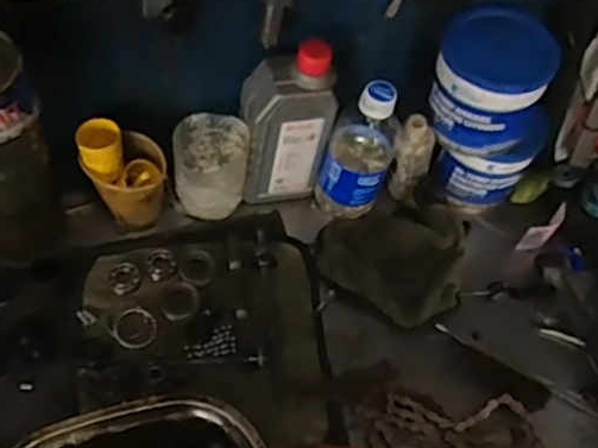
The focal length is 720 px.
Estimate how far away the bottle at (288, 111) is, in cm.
69.3
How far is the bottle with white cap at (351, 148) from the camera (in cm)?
69.7
